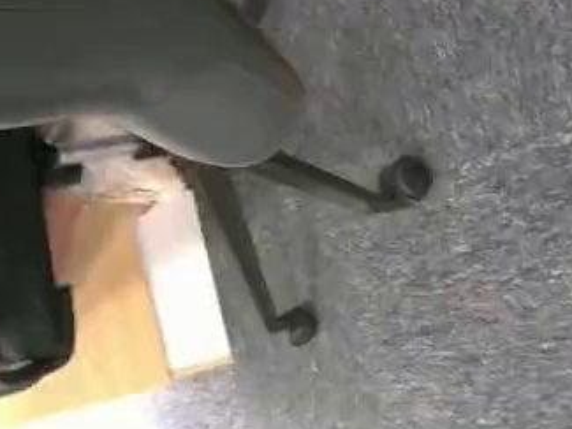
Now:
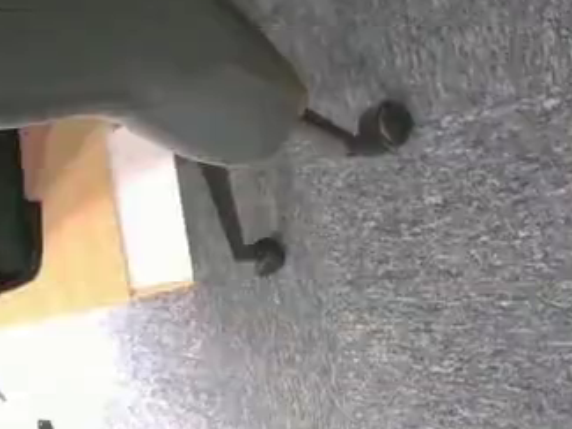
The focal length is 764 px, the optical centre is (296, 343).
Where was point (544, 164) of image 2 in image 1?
[569, 199]
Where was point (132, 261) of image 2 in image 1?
[167, 344]
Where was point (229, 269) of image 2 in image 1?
[265, 343]
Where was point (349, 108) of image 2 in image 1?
[367, 167]
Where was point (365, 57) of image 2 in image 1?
[378, 116]
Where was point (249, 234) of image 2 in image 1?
[280, 305]
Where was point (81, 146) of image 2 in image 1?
[110, 234]
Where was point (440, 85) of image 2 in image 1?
[456, 134]
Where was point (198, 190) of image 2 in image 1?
[229, 269]
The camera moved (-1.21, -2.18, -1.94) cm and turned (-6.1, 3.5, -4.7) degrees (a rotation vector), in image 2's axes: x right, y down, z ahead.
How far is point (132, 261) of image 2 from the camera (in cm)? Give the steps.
In image 1: (167, 344)
Lens distortion: small
Corrected for the turn = (167, 344) rotated by (6.1, -3.5, 4.7) degrees = (121, 249)
Parallax in y = 249 - 261 = -12 px
Pixels from centre = 249 - 343 = -94 px
Depth = (focal length · move down - pixels from centre · move ahead) / parallax = (764 · (-2.18) - (-94) · (-1.94)) / (-12) = (-1665.52 - 182.36) / (-12) = -1847.88 / (-12) = 154.0 cm
